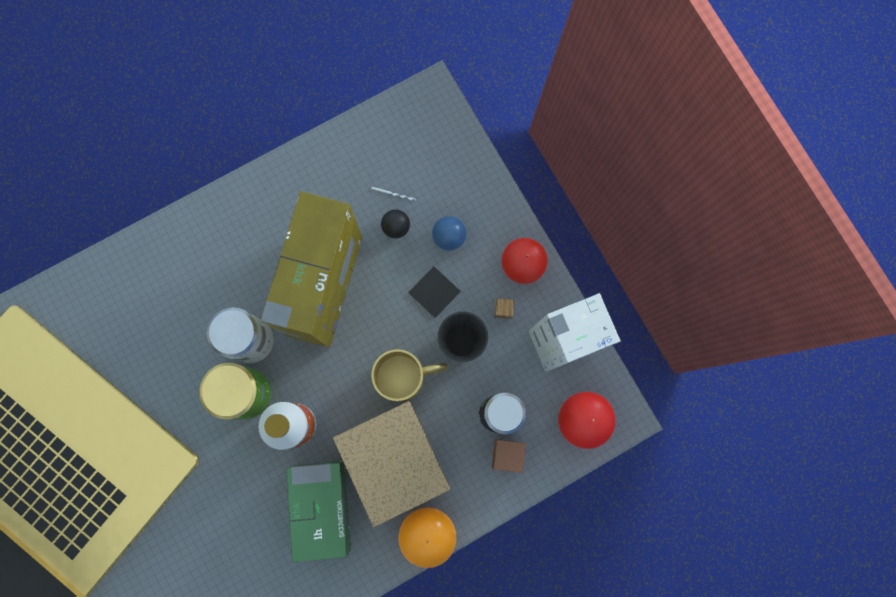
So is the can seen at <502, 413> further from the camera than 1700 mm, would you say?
No
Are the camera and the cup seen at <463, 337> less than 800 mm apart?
No
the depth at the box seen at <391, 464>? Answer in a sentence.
The box seen at <391, 464> appears at a camera distance of 1093 mm.
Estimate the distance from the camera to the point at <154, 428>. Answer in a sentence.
The camera sees the point at <154, 428> at a depth of 1164 mm.
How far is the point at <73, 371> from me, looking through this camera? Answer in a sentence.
The point at <73, 371> appears at a camera distance of 1173 mm.
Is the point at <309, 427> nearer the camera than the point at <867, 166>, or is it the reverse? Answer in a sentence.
Comparing the point at <309, 427> and the point at <867, 166>, the smaller distance from the camera belongs to the point at <309, 427>.
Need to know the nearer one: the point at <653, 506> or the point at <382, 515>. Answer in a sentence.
Between the point at <653, 506> and the point at <382, 515>, the one more in the foreground is the point at <382, 515>.
